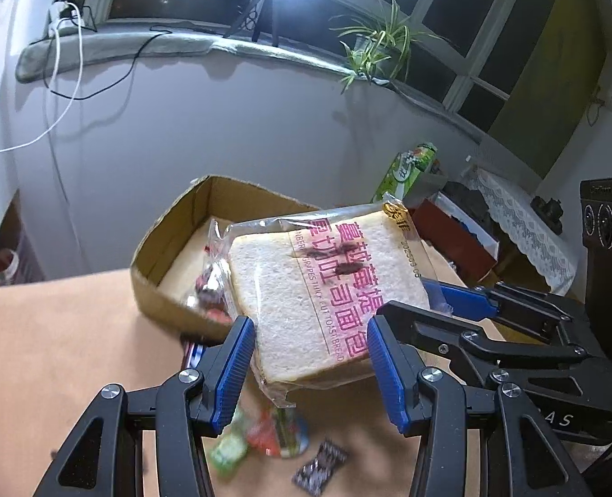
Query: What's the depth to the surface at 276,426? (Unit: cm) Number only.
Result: 17.8
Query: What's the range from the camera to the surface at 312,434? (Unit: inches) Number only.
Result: 7.7
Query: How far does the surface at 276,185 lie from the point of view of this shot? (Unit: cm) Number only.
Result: 75.0
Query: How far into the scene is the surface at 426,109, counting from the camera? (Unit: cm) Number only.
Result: 74.9
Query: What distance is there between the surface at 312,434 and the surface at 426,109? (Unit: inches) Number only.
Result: 35.5
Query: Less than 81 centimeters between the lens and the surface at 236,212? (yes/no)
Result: yes
